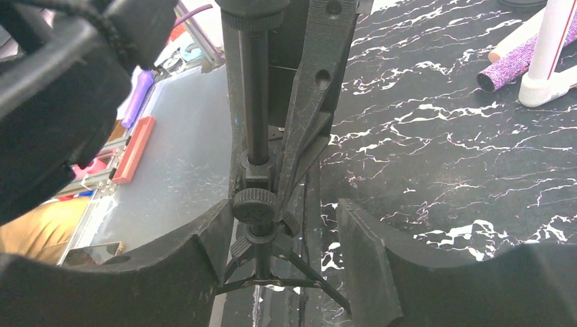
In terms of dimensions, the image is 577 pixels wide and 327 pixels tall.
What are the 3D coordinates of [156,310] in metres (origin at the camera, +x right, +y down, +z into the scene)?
(-0.028, 0.031, 0.062)

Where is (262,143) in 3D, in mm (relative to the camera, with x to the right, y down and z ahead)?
(-12, -11, 138)

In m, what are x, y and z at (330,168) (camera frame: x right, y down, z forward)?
(0.069, 0.003, 0.496)

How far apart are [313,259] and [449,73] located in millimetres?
390

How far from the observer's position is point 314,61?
0.15 m

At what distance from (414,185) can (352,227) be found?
1.118ft

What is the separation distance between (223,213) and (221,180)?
0.47m

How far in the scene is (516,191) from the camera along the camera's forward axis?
35.9 cm

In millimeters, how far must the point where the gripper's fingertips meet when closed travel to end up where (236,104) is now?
59

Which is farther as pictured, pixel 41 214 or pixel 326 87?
pixel 41 214

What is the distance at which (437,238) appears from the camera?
36.6 centimetres

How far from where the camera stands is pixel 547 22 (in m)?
0.32

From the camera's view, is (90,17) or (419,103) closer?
(90,17)

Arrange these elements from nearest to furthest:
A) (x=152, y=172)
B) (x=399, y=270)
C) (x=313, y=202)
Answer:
(x=399, y=270), (x=313, y=202), (x=152, y=172)

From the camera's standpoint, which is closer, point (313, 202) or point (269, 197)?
point (269, 197)

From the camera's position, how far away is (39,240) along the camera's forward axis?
780mm

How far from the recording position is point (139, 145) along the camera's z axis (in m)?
0.77

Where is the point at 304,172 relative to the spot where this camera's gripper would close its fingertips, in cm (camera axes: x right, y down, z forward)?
(1.2, -1.5, 4.2)

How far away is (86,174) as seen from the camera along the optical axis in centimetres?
78.3

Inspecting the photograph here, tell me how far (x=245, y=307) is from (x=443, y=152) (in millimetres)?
362

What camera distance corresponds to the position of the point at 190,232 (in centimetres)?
9.7

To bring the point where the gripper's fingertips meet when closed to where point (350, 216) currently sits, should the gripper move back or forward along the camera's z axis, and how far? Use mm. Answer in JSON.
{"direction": "back", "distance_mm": 33}

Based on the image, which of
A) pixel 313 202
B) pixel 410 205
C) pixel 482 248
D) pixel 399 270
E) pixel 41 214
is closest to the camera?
pixel 399 270

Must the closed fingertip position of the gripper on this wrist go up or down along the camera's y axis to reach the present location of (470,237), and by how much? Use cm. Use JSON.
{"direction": "down", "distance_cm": 6.6}

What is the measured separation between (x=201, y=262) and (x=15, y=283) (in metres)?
0.06

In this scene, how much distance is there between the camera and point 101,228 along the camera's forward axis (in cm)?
66.3

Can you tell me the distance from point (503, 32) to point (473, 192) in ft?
1.07
